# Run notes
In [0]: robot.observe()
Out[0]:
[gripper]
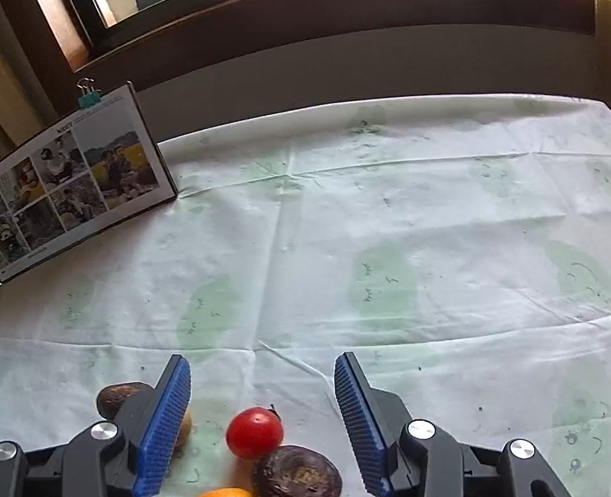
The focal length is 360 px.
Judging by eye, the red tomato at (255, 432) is 6.1 inches from the camera.
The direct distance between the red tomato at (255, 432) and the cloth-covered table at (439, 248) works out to 6.8 inches.
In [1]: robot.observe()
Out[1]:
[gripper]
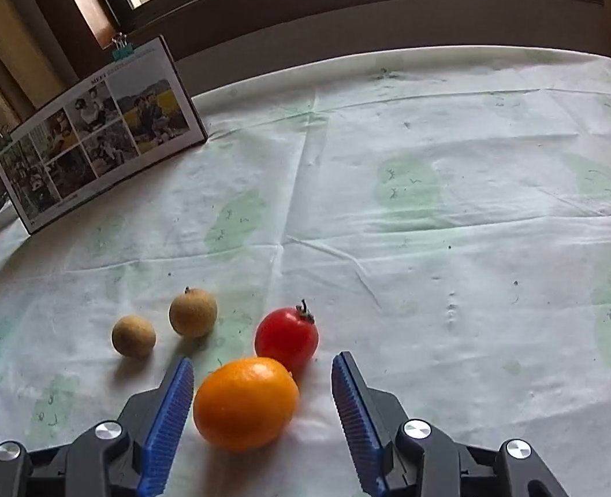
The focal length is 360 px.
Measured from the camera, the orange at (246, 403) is 4.8 inches away.
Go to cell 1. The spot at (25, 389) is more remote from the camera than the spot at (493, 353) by 2.1 inches.
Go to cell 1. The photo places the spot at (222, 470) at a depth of 5.2 inches.
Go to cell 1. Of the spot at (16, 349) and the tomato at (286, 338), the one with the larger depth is the spot at (16, 349).
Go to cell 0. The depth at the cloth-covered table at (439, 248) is 9.5 inches.
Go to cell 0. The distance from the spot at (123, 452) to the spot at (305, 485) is 3.8 inches.
